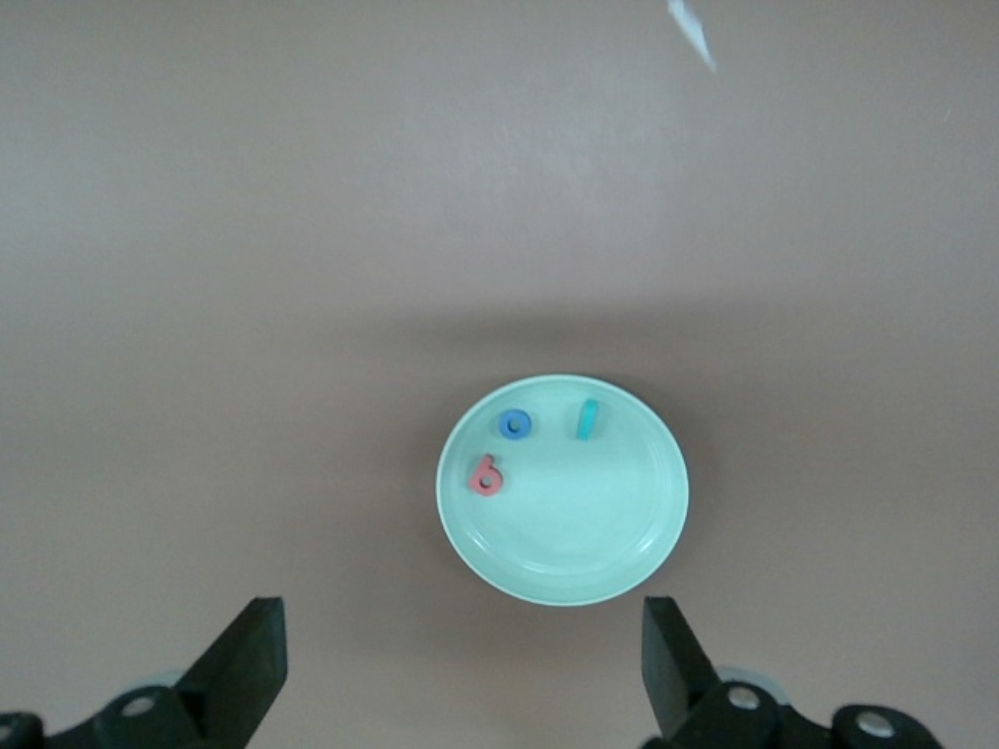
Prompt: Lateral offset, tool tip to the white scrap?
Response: 13.6 cm right

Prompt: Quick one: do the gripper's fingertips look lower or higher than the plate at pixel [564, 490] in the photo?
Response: lower

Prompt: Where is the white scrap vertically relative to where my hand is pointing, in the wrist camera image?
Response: 27.9 cm up

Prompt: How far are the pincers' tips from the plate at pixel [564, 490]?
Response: ~33.9 cm

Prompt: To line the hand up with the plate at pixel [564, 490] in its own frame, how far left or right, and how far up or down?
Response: 5.9 cm right and 5.7 cm down

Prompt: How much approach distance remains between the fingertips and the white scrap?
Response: ~27.0 cm

